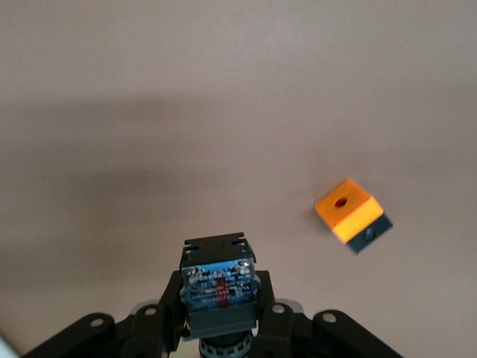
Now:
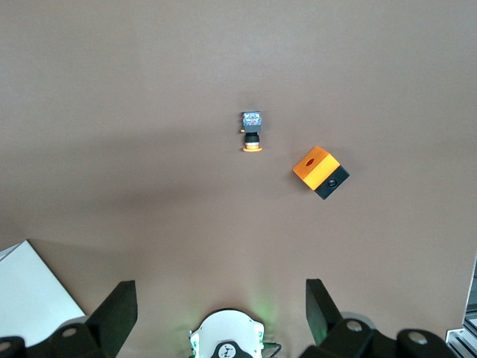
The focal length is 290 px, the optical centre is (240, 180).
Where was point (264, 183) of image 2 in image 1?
[274, 220]
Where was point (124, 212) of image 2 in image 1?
[82, 247]
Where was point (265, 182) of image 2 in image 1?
[276, 219]
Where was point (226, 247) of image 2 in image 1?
hidden
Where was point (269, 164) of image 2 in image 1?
[283, 197]
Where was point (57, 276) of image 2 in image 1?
out of view
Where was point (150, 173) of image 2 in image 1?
[121, 199]
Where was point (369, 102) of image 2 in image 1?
[425, 127]
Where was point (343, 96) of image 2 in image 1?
[393, 116]
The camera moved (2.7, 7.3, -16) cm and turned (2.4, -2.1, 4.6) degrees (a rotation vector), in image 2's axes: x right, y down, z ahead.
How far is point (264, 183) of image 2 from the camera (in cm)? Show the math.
In image 1: (274, 220)
Lens distortion: small
Without the rotation = (274, 220) rotated by (-2.4, 2.1, -4.6) degrees = (289, 229)
Disparity in y = 229 − 183 = 46 px
Pixels from centre = 229 − 180 = 49 px
Depth = (focal length × move down − pixels from centre × move ahead) ÷ disparity = (290 × 7.3 − 49 × (-16)) ÷ 46 = (2117 − (-784)) ÷ 46 = 2901 ÷ 46 = 63.1 cm
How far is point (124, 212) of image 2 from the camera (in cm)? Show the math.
In image 1: (82, 247)
Lens distortion: small
Without the rotation = (82, 247) rotated by (-2.4, 2.1, -4.6) degrees = (100, 271)
Disparity in y = 271 − 212 = 59 px
Pixels from centre = 271 − 180 = 91 px
Depth = (focal length × move down − pixels from centre × move ahead) ÷ disparity = (290 × 7.3 − 91 × (-16)) ÷ 59 = (2117 − (-1456)) ÷ 59 = 3573 ÷ 59 = 60.6 cm
